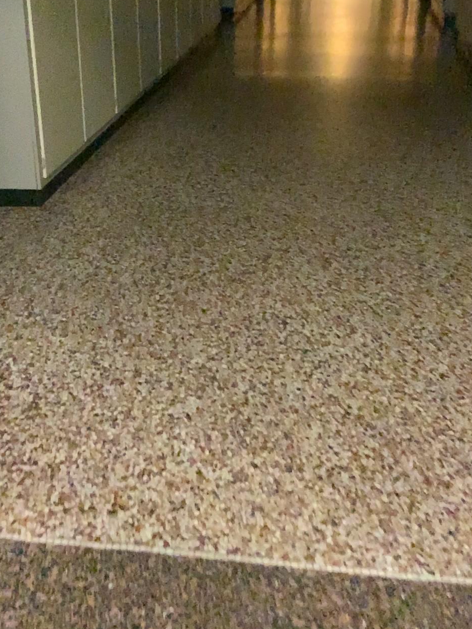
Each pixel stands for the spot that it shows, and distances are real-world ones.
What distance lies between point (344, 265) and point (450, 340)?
0.67 m

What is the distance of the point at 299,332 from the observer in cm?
277

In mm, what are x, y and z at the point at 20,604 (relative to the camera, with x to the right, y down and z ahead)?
(-451, 604, 1748)

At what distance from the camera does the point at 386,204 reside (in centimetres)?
388

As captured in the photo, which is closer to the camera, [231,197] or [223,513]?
[223,513]

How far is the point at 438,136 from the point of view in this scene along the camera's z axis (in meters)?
4.90

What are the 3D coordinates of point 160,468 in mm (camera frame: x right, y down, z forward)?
(-199, 401, 2150)

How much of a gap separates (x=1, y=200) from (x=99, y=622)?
253 cm

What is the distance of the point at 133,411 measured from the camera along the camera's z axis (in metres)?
2.37

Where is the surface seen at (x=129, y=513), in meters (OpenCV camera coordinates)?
(-0.26, 0.48, 2.00)

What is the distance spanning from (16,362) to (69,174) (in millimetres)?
1883

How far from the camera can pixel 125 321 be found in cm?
283

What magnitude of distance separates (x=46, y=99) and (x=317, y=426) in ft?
7.34

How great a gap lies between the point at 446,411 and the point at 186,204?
191 centimetres

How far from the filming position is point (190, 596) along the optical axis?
1.77 meters

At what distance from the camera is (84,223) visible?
12.0ft

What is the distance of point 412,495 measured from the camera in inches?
81.0

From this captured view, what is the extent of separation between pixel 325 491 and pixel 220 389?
53 cm

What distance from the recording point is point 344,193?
4028 millimetres
